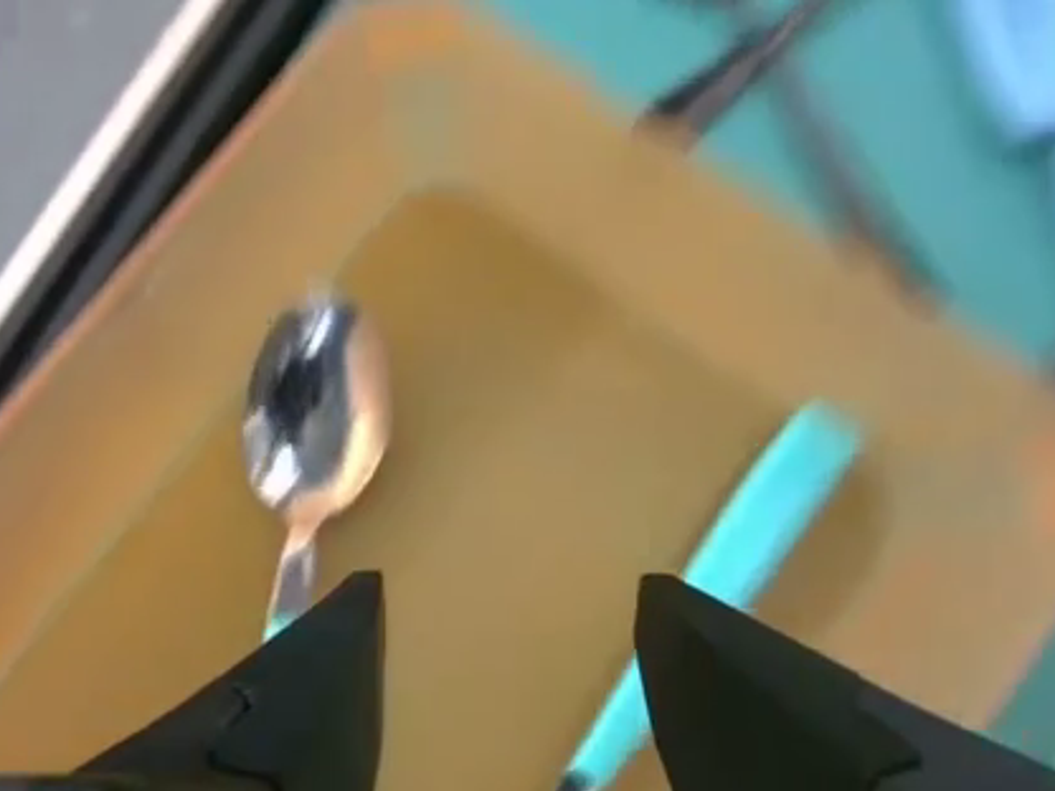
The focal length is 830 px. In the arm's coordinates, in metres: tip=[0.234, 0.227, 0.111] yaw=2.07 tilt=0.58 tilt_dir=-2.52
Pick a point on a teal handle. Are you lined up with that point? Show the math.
Teal handle: at (797, 472)
Spot straight below the gripper: (515, 631)
Offset right in the image ~ 0.073 m
Offset up in the image ~ 0.039 m
Image right, in the arm's axes = (cos(yaw), sin(yaw)) = (cos(2.07), sin(2.07)) = (-0.479, 0.878)
Image up, in the arm's axes = (-sin(yaw), cos(yaw)) = (-0.878, -0.479)
Move = offset right * image right + offset up * image up = 0.073 * (-0.479, 0.878) + 0.039 * (-0.878, -0.479) = (-0.069, 0.045) m
Goal = tip + move = (0.234, 0.227) + (-0.069, 0.045) = (0.165, 0.272) m
Length of the move = sqrt((-0.069)**2 + 0.045**2) = 0.082 m
Lined up (within 0.02 m)? 0.082 >= 0.02, so no
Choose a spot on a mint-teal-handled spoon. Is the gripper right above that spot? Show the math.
Mint-teal-handled spoon: at (741, 569)
Spot straight below the gripper: (515, 631)
Offset right in the image ~ 0.057 m
Offset up in the image ~ 0.015 m
Image right, in the arm's axes = (cos(yaw), sin(yaw)) = (cos(2.07), sin(2.07)) = (-0.479, 0.878)
Image up, in the arm's axes = (-sin(yaw), cos(yaw)) = (-0.878, -0.479)
Move = offset right * image right + offset up * image up = 0.057 * (-0.479, 0.878) + 0.015 * (-0.878, -0.479) = (-0.040, 0.043) m
Goal = tip + move = (0.234, 0.227) + (-0.040, 0.043) = (0.194, 0.270) m
Length of the move = sqrt((-0.040)**2 + 0.043**2) = 0.059 m
Lined up (within 0.02 m)? 0.059 >= 0.02, so no
